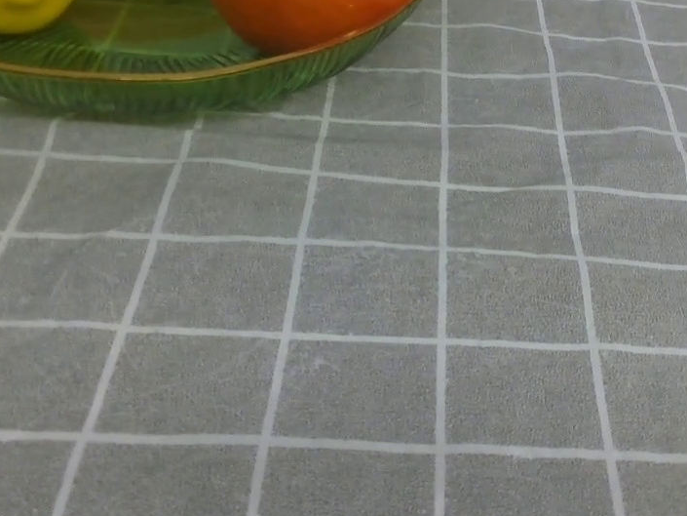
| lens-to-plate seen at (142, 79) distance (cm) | 31.2 |
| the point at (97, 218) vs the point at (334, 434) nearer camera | point at (334, 434) |
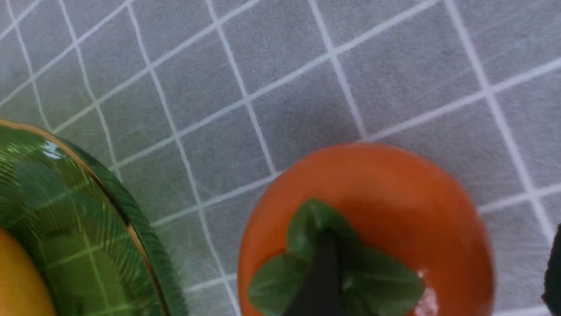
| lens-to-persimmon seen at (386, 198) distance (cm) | 11.1 |
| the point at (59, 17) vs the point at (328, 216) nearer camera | point at (328, 216) |
